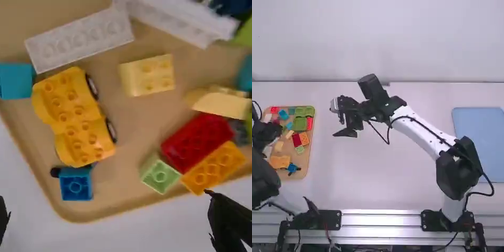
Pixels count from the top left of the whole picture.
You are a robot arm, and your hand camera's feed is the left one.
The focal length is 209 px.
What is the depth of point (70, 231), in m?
0.280
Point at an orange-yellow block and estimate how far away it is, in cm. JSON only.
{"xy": [214, 167], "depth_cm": 21.3}
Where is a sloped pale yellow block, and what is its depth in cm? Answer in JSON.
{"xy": [220, 103], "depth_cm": 18.2}
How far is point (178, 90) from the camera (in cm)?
21.1
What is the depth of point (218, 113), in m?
0.185
